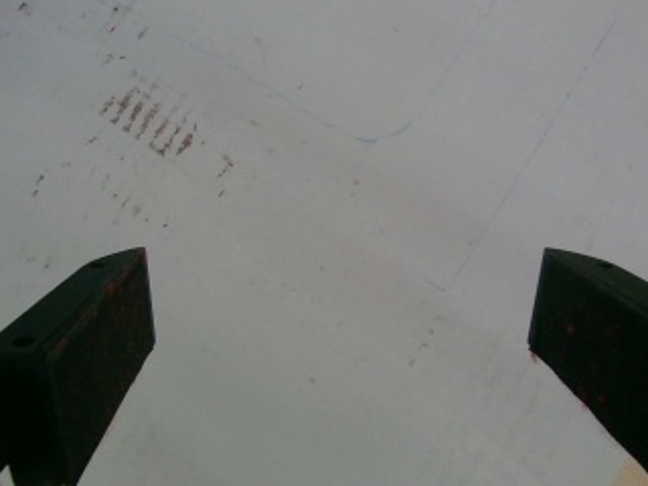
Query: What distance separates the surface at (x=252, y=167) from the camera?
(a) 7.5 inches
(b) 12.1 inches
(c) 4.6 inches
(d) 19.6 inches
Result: b
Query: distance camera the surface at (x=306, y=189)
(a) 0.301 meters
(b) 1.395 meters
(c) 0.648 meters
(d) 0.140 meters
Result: a
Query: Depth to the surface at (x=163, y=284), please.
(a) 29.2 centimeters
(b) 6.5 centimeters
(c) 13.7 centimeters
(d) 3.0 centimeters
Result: a
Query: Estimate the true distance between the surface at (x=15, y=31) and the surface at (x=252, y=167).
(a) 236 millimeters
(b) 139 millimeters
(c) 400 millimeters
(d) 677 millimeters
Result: a
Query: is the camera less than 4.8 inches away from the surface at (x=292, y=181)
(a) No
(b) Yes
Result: a
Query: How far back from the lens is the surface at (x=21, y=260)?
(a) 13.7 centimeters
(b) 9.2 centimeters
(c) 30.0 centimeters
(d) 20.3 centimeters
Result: c
